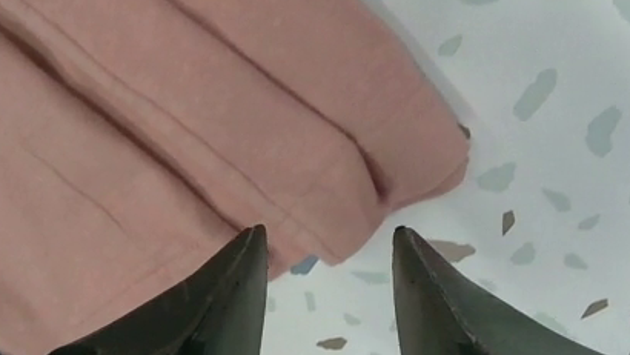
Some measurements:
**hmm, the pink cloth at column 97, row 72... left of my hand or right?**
From what I can see, left.

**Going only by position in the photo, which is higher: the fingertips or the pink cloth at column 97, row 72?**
The pink cloth at column 97, row 72 is higher in the photo.

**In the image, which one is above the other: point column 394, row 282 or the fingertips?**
The fingertips appear above point column 394, row 282 in the image.

